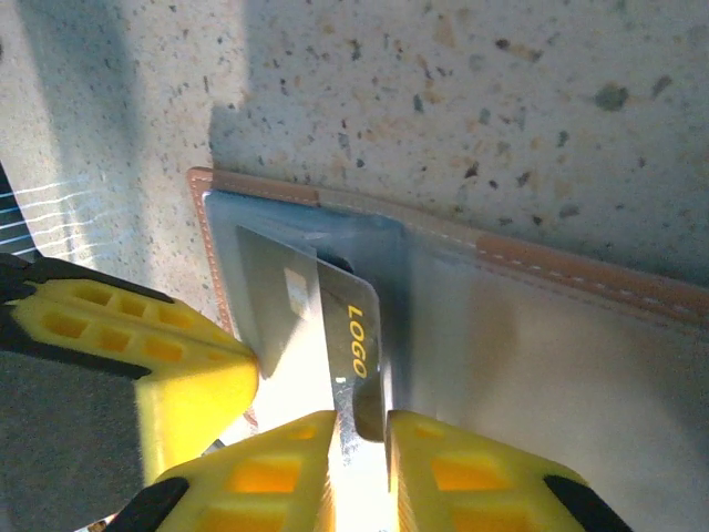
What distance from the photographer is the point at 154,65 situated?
0.456 feet

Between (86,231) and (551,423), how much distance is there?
1.004 ft

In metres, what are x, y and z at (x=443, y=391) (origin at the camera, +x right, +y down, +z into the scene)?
(0.019, 0.027, 0.096)

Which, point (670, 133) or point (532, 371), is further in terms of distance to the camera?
point (532, 371)

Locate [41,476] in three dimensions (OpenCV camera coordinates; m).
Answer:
(-0.072, 0.047, 0.098)

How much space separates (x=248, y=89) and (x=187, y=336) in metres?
0.070

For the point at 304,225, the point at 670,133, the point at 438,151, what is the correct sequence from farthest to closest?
the point at 304,225
the point at 438,151
the point at 670,133

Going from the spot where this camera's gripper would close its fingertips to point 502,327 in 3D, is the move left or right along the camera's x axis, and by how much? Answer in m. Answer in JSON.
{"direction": "right", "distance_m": 0.026}

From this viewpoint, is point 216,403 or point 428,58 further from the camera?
point 216,403

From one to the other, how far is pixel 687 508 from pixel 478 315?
0.144ft

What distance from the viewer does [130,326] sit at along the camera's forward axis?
0.381 ft

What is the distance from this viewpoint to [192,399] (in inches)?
4.36

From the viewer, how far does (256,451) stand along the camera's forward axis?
0.235 feet

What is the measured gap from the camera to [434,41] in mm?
70

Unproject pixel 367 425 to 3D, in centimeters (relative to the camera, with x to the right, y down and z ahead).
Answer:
(0.3, 3.6, 10.2)

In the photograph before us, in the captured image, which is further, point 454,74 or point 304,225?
point 304,225

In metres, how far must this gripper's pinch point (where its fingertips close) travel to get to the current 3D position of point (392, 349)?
0.019

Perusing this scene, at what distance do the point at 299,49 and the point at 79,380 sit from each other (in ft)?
0.283

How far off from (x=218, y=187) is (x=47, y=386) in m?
0.071

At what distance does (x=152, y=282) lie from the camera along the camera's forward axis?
0.737 ft

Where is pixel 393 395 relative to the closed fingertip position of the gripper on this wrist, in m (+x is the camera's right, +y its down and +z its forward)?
(0.008, -0.005, 0.012)

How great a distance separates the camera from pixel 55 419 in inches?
3.75

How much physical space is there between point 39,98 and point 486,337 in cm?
29.3

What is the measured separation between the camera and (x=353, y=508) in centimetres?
12.3

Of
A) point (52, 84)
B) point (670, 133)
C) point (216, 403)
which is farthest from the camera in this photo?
point (52, 84)

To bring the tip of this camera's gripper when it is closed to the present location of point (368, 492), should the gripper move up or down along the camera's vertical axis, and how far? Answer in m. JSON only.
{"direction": "down", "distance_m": 0.025}

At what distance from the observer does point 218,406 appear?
0.395 ft
